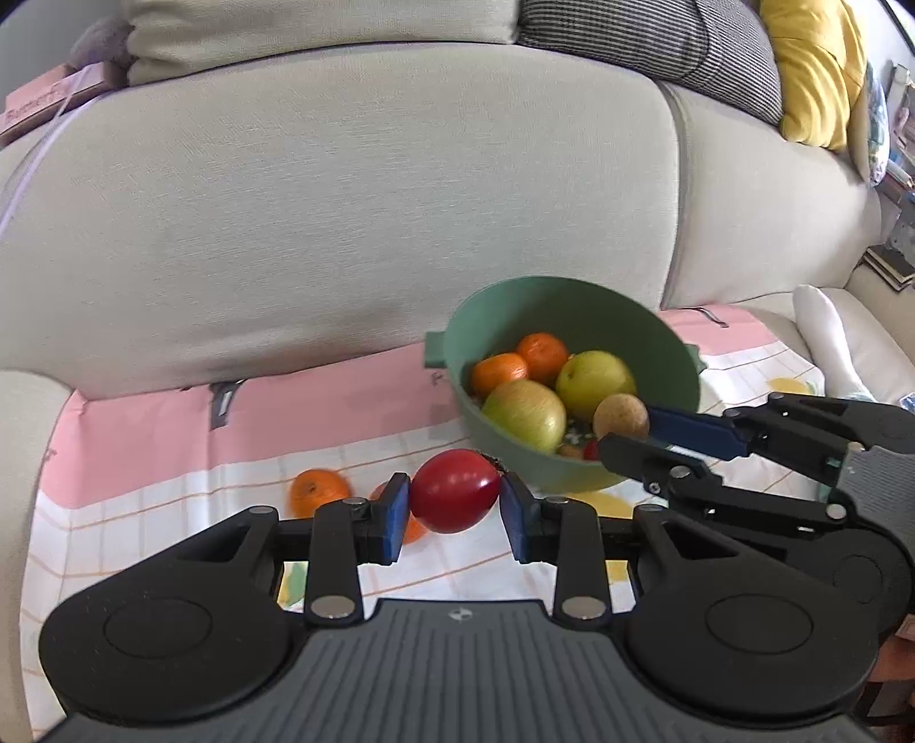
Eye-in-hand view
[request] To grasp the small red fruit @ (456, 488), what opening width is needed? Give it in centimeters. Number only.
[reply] 3.2
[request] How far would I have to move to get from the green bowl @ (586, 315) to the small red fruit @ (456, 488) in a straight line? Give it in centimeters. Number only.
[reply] 28.5
